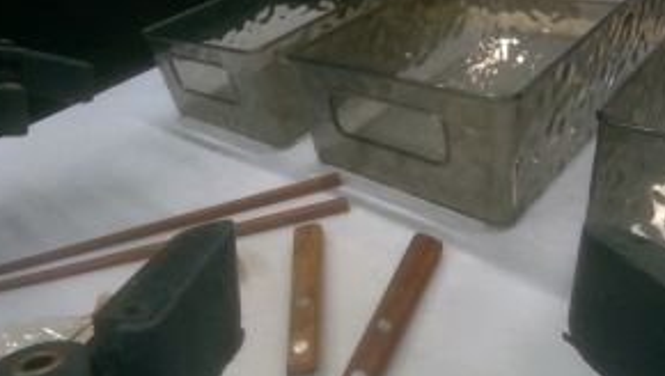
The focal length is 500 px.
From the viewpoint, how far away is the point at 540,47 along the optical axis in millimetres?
430

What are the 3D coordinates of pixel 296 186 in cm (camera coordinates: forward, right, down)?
(32.6, -2.2, 0.0)

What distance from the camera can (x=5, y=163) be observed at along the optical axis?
0.45 m

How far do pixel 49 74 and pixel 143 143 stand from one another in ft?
0.39

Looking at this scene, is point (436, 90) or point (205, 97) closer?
point (436, 90)

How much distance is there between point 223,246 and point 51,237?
0.30 meters

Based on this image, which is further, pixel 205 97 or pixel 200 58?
pixel 205 97

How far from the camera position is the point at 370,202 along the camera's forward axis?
0.30 meters

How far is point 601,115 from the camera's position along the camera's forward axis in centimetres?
18.6

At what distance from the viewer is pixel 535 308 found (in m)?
0.21

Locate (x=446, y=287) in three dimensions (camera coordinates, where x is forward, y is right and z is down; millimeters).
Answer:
(235, 55, 48)

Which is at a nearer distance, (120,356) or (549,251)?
(120,356)

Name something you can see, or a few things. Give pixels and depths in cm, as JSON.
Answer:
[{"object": "wooden-handled knife", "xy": [390, 322], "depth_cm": 21.3}, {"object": "wooden-handled fork", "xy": [306, 296], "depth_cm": 23.4}]

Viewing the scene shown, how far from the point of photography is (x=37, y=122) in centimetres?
51.7

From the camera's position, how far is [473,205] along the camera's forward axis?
0.26m

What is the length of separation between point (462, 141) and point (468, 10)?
24.3 cm

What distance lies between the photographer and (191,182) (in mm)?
365

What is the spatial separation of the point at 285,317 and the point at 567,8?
14.45 inches
